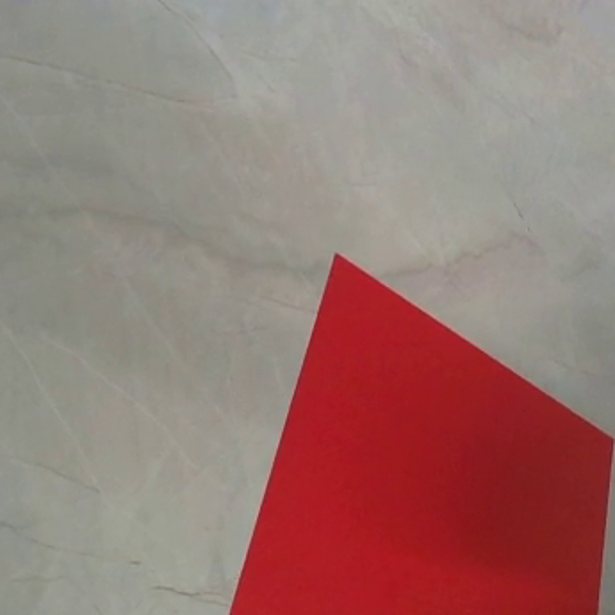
In a straight line, how far is the red paper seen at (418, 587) from the fingertips (centimetres)?
around 18.0 centimeters

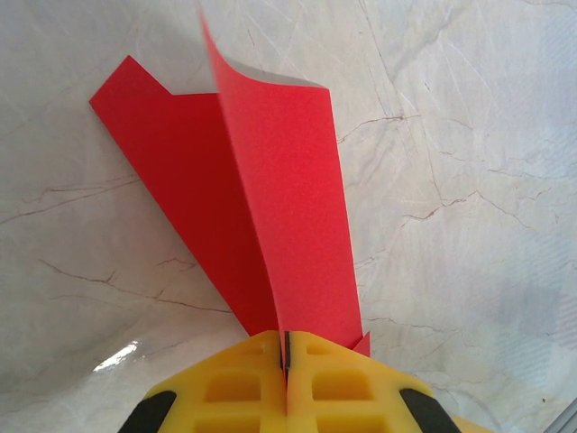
In a straight line, how far is the paper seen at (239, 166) from the fingertips (centimetres)?
around 5.6 centimeters

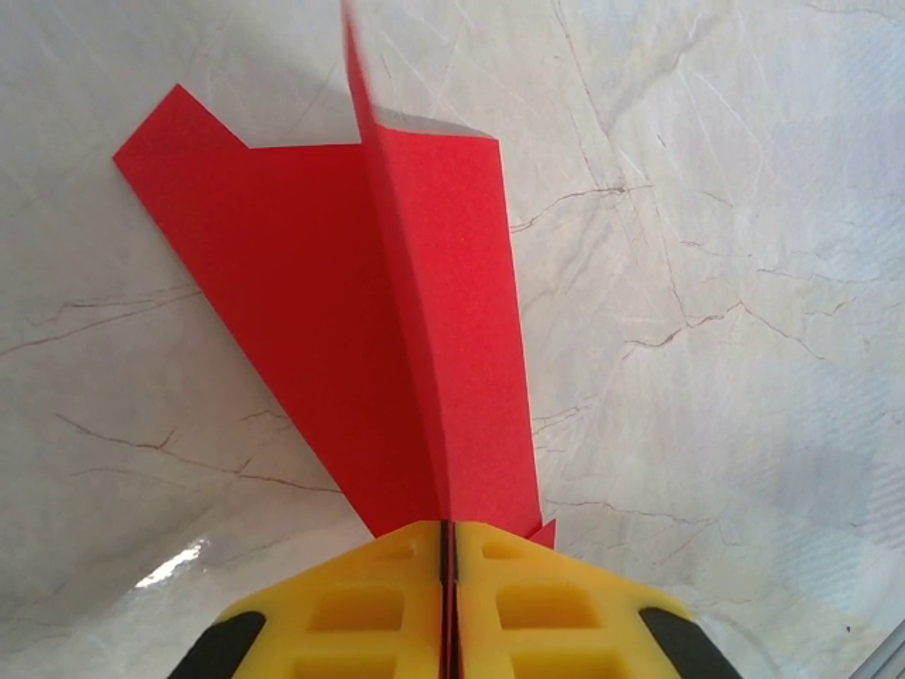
In a straight line, how far is the paper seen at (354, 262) from the fingertips (centimetres)?
around 5.6 centimeters

